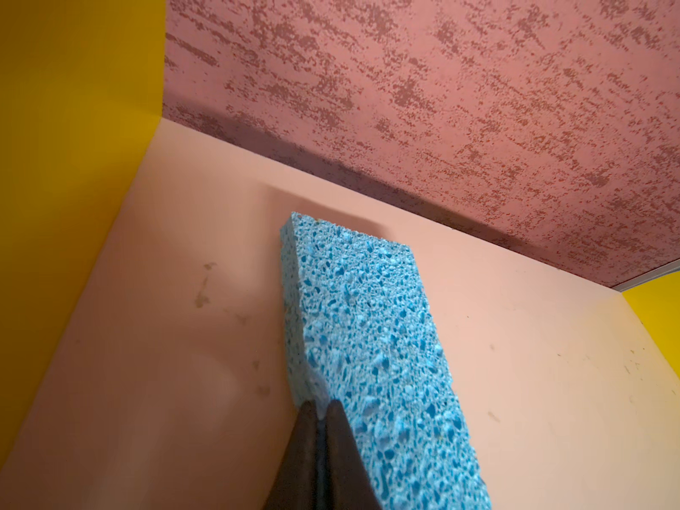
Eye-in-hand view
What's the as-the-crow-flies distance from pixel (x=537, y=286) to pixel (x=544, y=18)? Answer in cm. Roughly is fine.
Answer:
20
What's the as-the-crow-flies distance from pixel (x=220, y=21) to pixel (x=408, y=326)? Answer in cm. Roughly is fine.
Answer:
26
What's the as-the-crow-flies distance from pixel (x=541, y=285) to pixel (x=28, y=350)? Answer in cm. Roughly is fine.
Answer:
32
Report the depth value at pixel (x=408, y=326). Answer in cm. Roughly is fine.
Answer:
13
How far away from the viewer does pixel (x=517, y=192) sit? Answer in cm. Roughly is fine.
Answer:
39
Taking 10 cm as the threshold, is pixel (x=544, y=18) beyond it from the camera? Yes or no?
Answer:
yes
